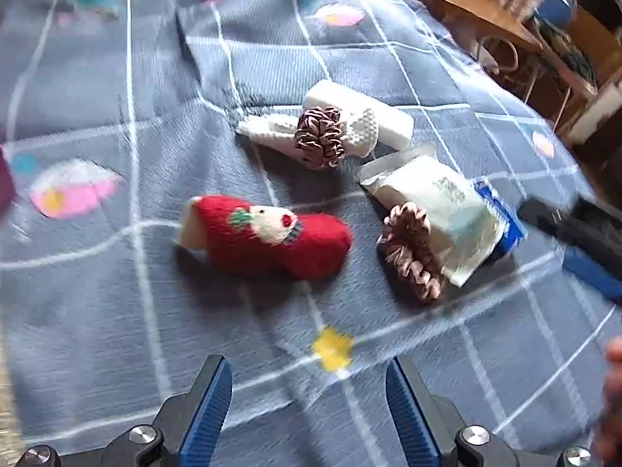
**Putting the red knitted sock seen at <247, 239> and the brown scrunchie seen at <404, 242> in a lunchbox without changing their sideways order in the image, on which side does the brown scrunchie end up: left or right?**
right

**Would the red knitted sock seen at <247, 239> have to move rightward in the image to sit directly above or below the brown scrunchie?**
yes

